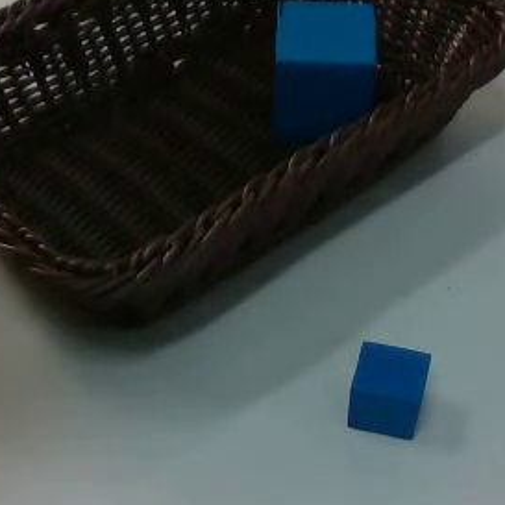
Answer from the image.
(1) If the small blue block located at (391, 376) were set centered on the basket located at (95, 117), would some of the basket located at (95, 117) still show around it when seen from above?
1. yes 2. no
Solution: 1.
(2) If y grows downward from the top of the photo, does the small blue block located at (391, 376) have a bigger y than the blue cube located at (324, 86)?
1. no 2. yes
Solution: 2.
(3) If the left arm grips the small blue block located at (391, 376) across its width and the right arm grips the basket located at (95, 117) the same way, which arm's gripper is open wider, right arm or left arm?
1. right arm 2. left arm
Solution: 1.
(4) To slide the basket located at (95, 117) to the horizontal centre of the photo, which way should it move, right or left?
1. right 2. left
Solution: 1.
